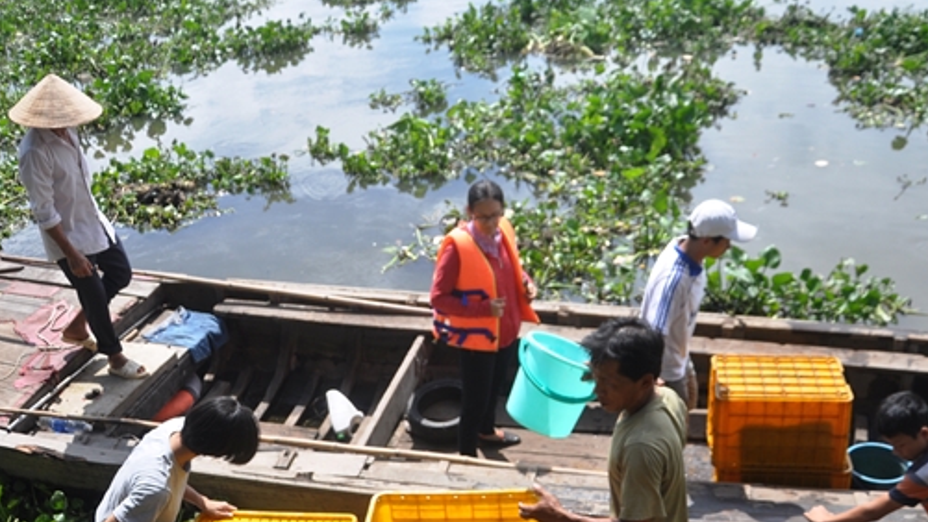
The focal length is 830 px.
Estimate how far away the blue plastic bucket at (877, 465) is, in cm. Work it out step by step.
Opposite edges: (850, 465), (908, 465)
True span ~ 30.4 cm
Span in the image = 908 - 850 = 58 px
Depth = focal length * true span / span in the image = 830 * 30.4 / 58 = 435.0 cm
